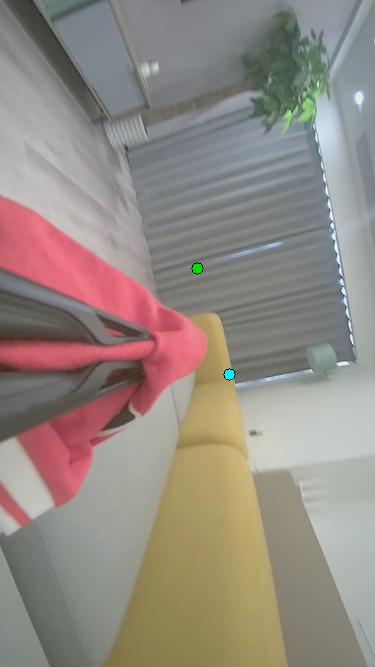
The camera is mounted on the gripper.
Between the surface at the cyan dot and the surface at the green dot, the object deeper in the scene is the surface at the green dot.
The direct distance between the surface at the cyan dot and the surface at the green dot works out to 1.4 m.
